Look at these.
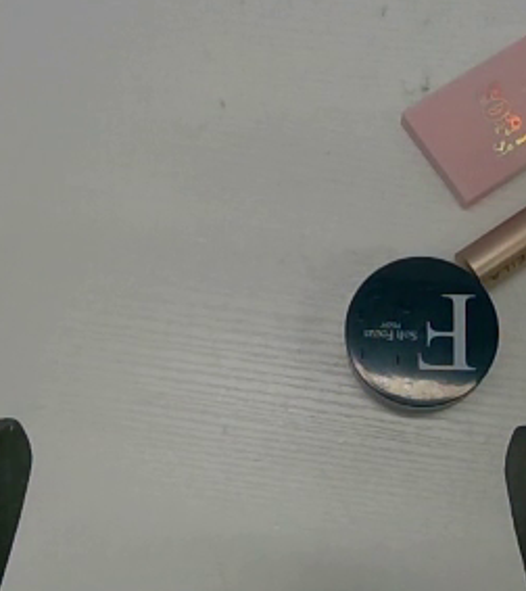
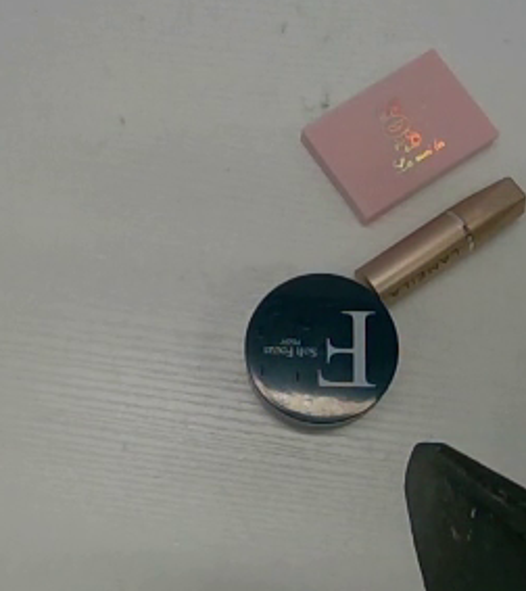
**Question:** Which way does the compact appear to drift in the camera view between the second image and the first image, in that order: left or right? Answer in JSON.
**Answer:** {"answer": "right"}

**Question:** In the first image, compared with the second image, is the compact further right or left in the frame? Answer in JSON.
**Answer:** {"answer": "right"}

